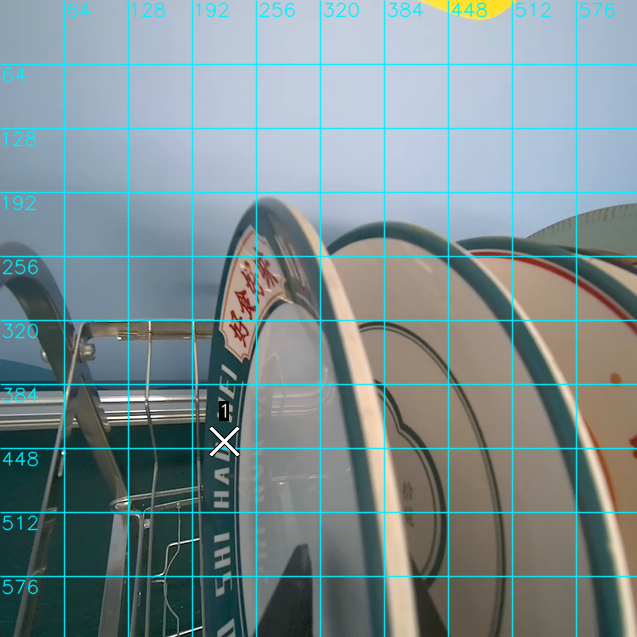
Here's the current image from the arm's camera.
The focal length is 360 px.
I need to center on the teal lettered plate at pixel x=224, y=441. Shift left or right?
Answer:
left
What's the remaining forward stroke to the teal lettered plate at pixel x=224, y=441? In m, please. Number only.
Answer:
0.082
